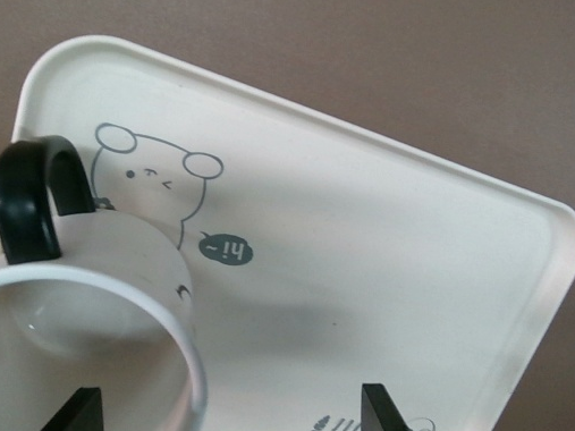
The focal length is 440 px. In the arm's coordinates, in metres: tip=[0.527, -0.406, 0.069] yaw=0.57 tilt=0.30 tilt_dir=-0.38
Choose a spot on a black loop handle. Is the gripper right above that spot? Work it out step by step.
Black loop handle: pixel (31, 196)
Spot straight below the gripper: (217, 303)
Error right in the image ~ -0.059 m
Error up in the image ~ 0.079 m
Image right, in the arm's axes = (cos(yaw), sin(yaw)) = (cos(0.57), sin(0.57)) = (0.842, 0.540)
Image up, in the arm's axes = (-sin(yaw), cos(yaw)) = (-0.540, 0.842)
Move = error right * image right + error up * image up = -0.059 * (0.842, 0.540) + 0.079 * (-0.540, 0.842) = (-0.092, 0.035) m
New position = tip + move = (0.527, -0.406) + (-0.092, 0.035) = (0.435, -0.371) m
Length of the move = sqrt((-0.092)**2 + 0.035**2) = 0.098 m
Lined up (within 0.02 m)? 0.098 >= 0.02, so no
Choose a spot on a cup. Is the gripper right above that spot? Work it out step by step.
Cup: pixel (49, 361)
Spot straight below the gripper: (217, 303)
Error right in the image ~ -0.084 m
Error up in the image ~ -0.016 m
Image right, in the arm's axes = (cos(yaw), sin(yaw)) = (cos(0.57), sin(0.57)) = (0.842, 0.540)
Image up, in the arm's axes = (-sin(yaw), cos(yaw)) = (-0.540, 0.842)
Move = error right * image right + error up * image up = -0.084 * (0.842, 0.540) + (-0.016) * (-0.540, 0.842) = (-0.062, -0.059) m
New position = tip + move = (0.527, -0.406) + (-0.062, -0.059) = (0.465, -0.465) m
Length of the move = sqrt((-0.062)**2 + (-0.059)**2) = 0.086 m
Lined up (within 0.02 m)? 0.086 >= 0.02, so no
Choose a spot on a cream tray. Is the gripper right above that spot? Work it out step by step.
Cream tray: pixel (372, 271)
Spot straight below the gripper: (217, 303)
Error right in the image ~ 0.086 m
Error up in the image ~ 0.009 m
Image right, in the arm's axes = (cos(yaw), sin(yaw)) = (cos(0.57), sin(0.57)) = (0.842, 0.540)
Image up, in the arm's axes = (-sin(yaw), cos(yaw)) = (-0.540, 0.842)
Move = error right * image right + error up * image up = 0.086 * (0.842, 0.540) + 0.009 * (-0.540, 0.842) = (0.068, 0.054) m
New position = tip + move = (0.527, -0.406) + (0.068, 0.054) = (0.595, -0.352) m
Length of the move = sqrt(0.068**2 + 0.054**2) = 0.087 m
Lined up (within 0.02 m)? 0.087 >= 0.02, so no
